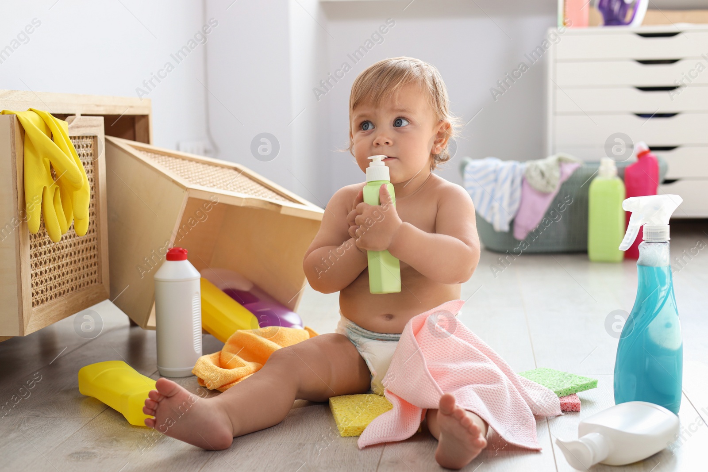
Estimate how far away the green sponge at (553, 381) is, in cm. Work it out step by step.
Edge pixels: (518, 373), (587, 389)
True size ≈ 10.1 cm
Size in the image = √((587 - 518)² + (389 - 373)²) = 71 px
Focal length ≈ 620 px
Distance from the camera = focal length × true size / size in the image = 620 × 10.1 / 71 = 88.2 cm
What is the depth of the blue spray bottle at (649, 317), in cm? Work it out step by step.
Edge pixels: (649, 195), (649, 402)
True size ≈ 25.3 cm
Size in the image = 402 - 195 = 207 px
Distance from the camera = focal length × true size / size in the image = 620 × 25.3 / 207 = 75.8 cm
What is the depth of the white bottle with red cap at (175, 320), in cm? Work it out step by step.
Edge pixels: (176, 247), (179, 377)
True size ≈ 20.9 cm
Size in the image = √((179 - 176)² + (377 - 247)²) = 130 px
Distance from the camera = focal length × true size / size in the image = 620 × 20.9 / 130 = 99.7 cm
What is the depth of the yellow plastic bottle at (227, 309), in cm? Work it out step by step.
Edge pixels: (200, 283), (259, 326)
True size ≈ 13.8 cm
Size in the image = √((259 - 200)² + (326 - 283)²) = 73 px
Distance from the camera = focal length × true size / size in the image = 620 × 13.8 / 73 = 117.2 cm
